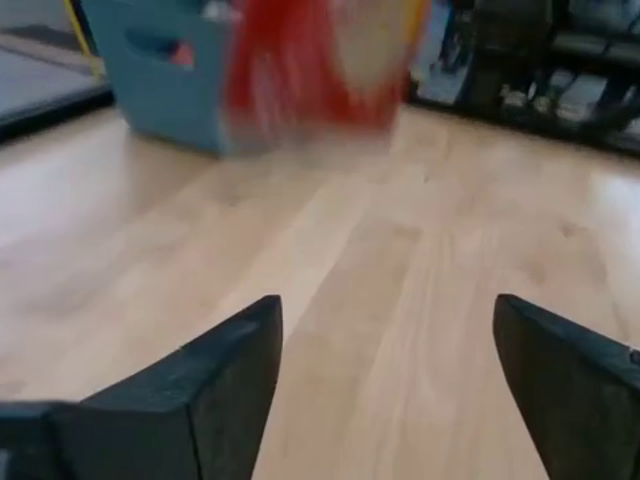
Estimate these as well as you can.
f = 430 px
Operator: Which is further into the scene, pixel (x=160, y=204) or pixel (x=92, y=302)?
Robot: pixel (x=160, y=204)
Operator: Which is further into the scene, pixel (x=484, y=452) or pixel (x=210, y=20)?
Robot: pixel (x=210, y=20)
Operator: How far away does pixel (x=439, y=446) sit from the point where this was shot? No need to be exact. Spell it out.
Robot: nineteen centimetres
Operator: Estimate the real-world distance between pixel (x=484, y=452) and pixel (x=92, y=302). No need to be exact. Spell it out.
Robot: twenty-two centimetres
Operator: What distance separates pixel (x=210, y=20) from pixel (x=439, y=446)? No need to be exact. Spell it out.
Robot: thirty-one centimetres
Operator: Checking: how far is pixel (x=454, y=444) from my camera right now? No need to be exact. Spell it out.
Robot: nineteen centimetres
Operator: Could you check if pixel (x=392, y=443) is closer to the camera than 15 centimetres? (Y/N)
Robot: N
